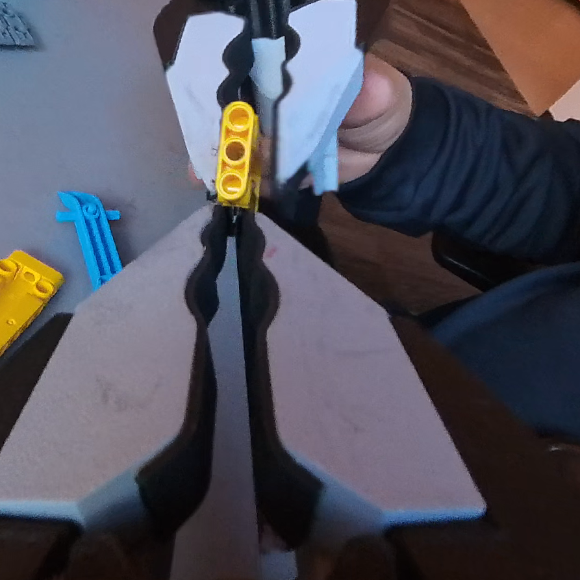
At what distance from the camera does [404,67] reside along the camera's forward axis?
2.63 meters

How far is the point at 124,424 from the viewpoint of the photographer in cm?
7.4

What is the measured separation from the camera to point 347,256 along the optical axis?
4.927ft

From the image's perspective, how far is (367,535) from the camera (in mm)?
64

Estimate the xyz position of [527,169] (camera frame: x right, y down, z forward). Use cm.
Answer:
(15.4, -8.2, 36.2)

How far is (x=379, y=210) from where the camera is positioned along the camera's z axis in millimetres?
346

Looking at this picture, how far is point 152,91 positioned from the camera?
317mm

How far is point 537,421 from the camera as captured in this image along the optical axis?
0.838ft

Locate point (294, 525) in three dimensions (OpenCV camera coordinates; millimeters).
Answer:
(0, 33, 76)

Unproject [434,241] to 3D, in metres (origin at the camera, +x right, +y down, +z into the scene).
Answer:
(0.125, -0.045, 0.481)

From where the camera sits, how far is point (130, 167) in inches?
10.61

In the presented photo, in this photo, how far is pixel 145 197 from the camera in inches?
10.33
